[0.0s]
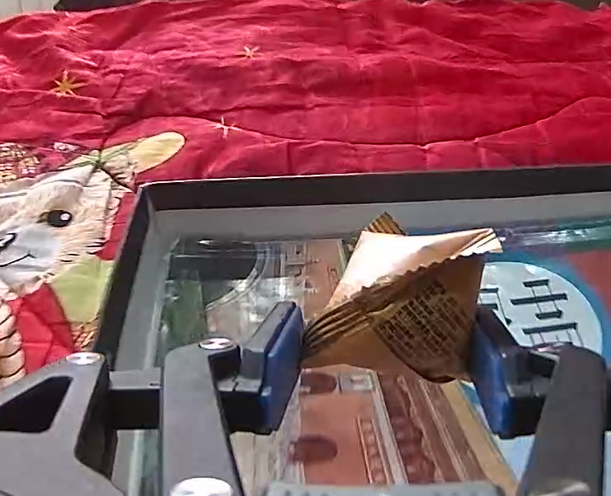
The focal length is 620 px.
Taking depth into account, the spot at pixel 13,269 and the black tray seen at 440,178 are 20.7 centimetres apart.
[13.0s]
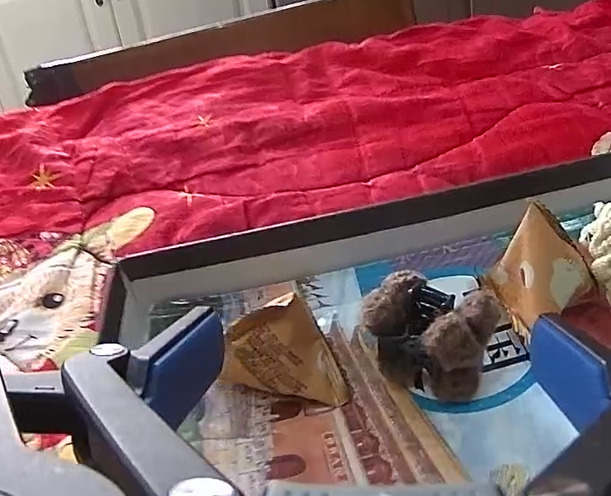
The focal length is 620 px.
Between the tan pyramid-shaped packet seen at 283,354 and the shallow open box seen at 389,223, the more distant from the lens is the shallow open box.
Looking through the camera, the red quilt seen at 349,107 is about 43.7 centimetres away.
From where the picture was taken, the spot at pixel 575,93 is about 41.9 centimetres away.
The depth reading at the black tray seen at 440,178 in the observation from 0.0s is 26.2 centimetres.
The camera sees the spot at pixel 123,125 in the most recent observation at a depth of 48.9 centimetres.
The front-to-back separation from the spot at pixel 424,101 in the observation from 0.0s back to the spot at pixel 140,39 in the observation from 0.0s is 7.5 centimetres.
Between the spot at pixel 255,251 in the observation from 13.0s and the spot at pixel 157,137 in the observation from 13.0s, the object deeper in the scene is the spot at pixel 157,137 in the observation from 13.0s.
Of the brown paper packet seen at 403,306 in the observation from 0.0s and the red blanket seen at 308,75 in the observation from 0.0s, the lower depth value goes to the brown paper packet.
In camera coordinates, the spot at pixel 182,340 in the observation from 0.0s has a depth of 23.8 centimetres.
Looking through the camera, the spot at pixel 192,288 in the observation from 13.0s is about 30.6 centimetres away.
